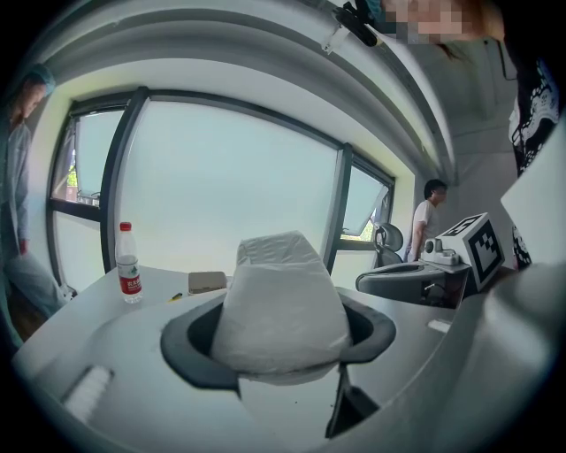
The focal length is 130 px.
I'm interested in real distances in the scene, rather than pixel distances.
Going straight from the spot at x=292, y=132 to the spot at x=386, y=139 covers 0.813 meters.
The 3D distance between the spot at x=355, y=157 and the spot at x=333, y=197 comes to 0.460 meters.
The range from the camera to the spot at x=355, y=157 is 1.068 meters.
